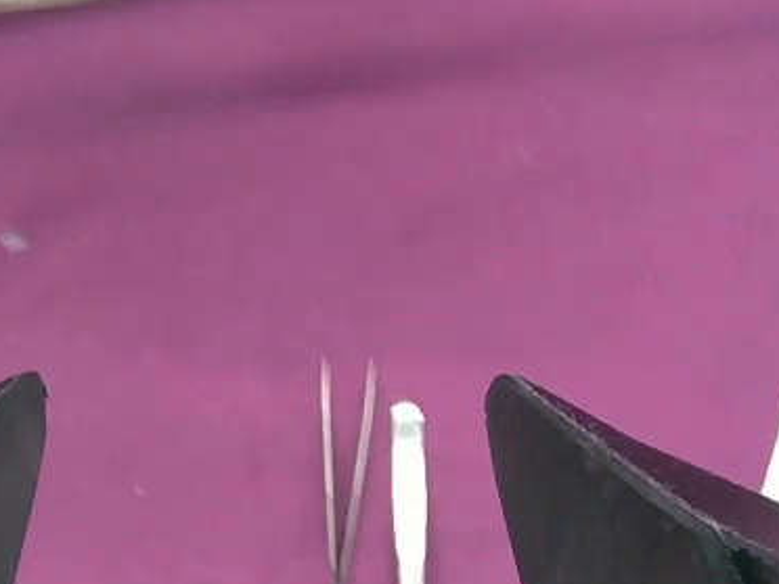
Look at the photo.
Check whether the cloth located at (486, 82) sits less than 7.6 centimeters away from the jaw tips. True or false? false
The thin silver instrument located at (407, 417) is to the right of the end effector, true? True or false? true
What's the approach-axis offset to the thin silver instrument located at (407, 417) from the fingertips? 0.068 meters
